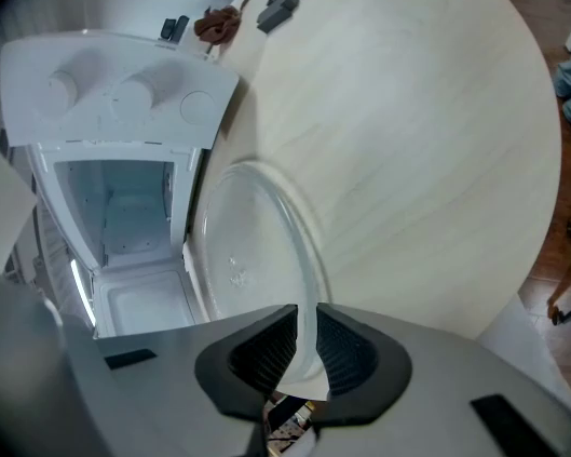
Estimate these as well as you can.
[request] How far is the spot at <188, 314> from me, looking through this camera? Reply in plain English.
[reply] Estimated at 33.1 centimeters.
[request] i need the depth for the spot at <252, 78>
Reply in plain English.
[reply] 14.5 centimeters, roughly.
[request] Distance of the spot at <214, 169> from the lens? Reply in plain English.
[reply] 22.7 centimeters, roughly.
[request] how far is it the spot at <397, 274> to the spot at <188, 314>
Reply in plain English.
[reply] Roughly 42.5 centimeters.
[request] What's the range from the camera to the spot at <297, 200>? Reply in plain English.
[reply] 11.5 centimeters, roughly.
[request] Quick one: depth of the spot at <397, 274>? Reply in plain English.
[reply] Its depth is about 7.0 centimeters.
